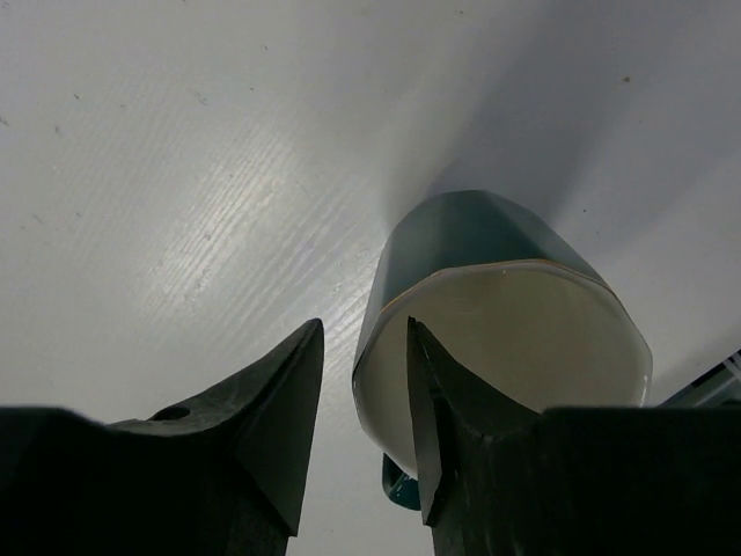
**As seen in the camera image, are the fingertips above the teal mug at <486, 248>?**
No

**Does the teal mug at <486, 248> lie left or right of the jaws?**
Right

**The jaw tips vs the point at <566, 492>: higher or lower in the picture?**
Higher

